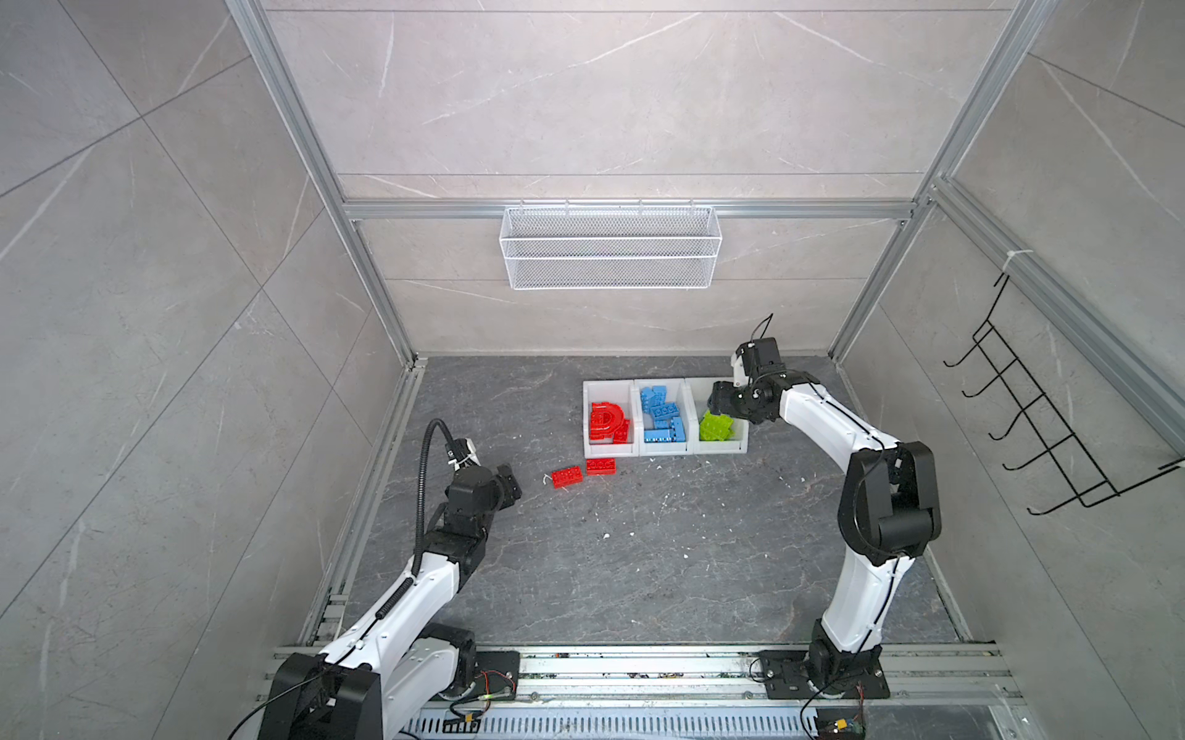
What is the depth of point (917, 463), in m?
0.52
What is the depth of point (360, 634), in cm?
46.4
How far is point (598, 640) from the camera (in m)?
0.79
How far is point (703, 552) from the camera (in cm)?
89.2
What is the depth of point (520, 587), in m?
0.84
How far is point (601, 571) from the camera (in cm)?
86.5
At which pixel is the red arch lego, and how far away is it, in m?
(608, 421), 1.035 m
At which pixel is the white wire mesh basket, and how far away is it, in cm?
(576, 242), 92.5 cm
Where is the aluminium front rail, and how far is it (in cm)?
(561, 692), 74.3 cm
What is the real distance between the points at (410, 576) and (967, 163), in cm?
116.5
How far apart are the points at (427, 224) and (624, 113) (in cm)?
47.4
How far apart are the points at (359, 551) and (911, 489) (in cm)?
96.0
